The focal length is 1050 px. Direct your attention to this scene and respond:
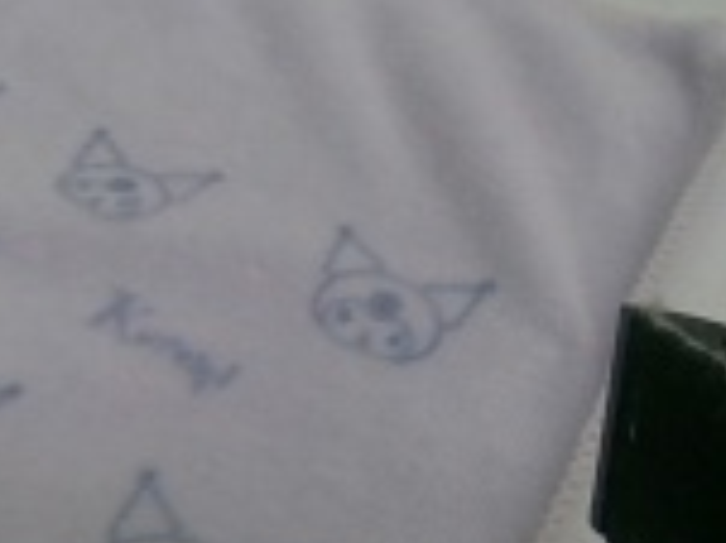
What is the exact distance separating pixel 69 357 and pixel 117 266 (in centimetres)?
2.2

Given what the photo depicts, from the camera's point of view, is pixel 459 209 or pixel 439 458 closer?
pixel 439 458

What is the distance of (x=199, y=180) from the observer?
0.20 metres

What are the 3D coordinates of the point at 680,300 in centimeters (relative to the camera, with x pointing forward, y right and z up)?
(18.8, 5.1, -0.5)

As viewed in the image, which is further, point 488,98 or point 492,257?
point 488,98

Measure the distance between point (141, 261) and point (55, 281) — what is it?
1.6cm

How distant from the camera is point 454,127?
0.21m

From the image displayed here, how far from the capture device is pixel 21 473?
153 millimetres

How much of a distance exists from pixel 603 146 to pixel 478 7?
4.8 cm

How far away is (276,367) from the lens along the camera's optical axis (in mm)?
171

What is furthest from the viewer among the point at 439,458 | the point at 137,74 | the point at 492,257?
the point at 137,74

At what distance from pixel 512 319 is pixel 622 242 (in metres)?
0.03

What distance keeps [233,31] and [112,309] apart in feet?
0.27

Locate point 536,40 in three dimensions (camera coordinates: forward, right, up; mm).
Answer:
(233, 34, 48)

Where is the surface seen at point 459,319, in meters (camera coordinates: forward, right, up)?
(0.181, 0.015, -0.008)

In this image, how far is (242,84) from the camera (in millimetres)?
218

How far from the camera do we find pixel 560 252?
19.3 centimetres

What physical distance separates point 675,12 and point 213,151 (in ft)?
0.34

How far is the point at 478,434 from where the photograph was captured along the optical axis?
0.17m

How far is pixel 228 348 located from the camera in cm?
17.3

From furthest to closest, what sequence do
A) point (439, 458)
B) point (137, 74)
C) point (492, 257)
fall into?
point (137, 74)
point (492, 257)
point (439, 458)

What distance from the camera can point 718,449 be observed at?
84 mm
